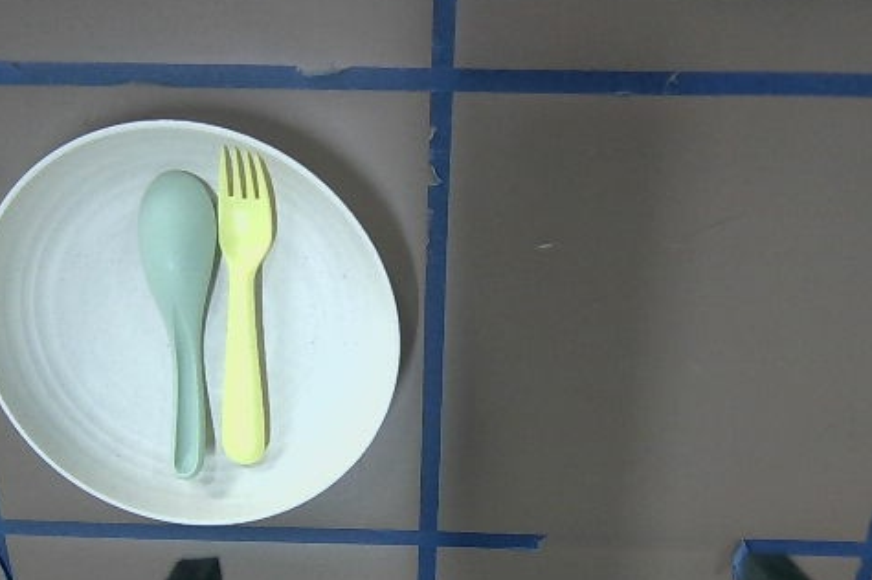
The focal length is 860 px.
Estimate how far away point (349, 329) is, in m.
0.414
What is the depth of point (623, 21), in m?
0.361
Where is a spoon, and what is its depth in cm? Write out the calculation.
Location: (182, 296)
Endpoints: (178, 171), (178, 474)
Size in pixels = 474 - 171 = 303 px
Real size: about 14.7 cm
Depth = focal length * real size / size in pixels = 860 * 14.7 / 303 = 41.7 cm
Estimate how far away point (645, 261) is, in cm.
40.1
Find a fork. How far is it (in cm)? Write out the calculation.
Location: (241, 331)
Endpoints: (246, 149), (246, 465)
Size in pixels = 465 - 149 = 316 px
Real size: about 15.4 cm
Depth = focal length * real size / size in pixels = 860 * 15.4 / 316 = 41.9 cm
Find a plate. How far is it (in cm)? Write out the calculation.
Location: (72, 331)
Endpoints: (31, 168), (341, 479)
Size in pixels = sqrt((341 - 31)^2 + (479 - 168)^2) = 439 px
Real size: about 19.8 cm
Depth = focal length * real size / size in pixels = 860 * 19.8 / 439 = 38.8 cm
